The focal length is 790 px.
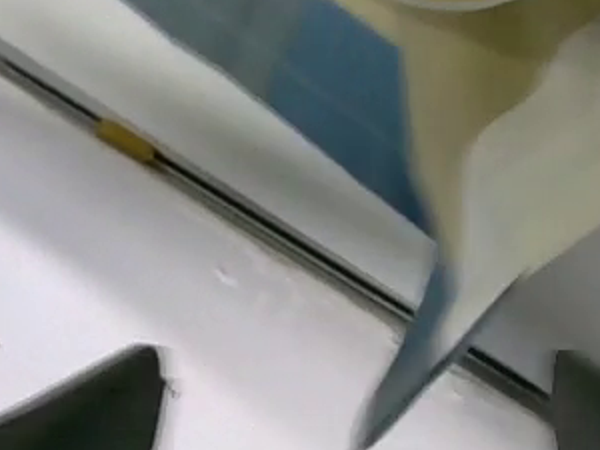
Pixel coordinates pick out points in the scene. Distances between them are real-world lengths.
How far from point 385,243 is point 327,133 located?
0.177 ft

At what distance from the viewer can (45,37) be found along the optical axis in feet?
1.373

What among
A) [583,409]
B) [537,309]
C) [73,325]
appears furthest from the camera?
[73,325]

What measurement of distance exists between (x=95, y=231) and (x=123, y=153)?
46mm

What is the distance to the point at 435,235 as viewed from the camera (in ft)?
1.078

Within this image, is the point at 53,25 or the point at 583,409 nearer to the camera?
the point at 583,409

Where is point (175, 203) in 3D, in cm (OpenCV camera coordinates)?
(-5.9, -1.0, 38.8)

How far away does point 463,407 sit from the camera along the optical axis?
1.084 feet

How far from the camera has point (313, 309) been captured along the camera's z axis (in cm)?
36.0

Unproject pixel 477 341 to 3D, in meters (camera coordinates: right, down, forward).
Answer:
(0.075, 0.049, 0.327)

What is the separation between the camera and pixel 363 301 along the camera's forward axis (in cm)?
34.8

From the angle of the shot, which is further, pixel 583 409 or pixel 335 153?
pixel 335 153

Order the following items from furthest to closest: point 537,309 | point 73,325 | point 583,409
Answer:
point 73,325 → point 537,309 → point 583,409

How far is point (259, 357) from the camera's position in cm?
38.0

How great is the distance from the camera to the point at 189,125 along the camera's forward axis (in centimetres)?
38.3

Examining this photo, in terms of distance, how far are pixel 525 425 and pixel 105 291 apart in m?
0.228

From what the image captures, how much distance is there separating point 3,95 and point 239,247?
0.161 metres

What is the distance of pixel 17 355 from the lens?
469mm

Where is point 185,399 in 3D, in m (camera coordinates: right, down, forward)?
(-0.059, 0.090, 0.409)

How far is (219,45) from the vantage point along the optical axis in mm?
366

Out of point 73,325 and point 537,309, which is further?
point 73,325

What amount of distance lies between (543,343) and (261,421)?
5.83 inches

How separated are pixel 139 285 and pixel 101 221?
38 mm
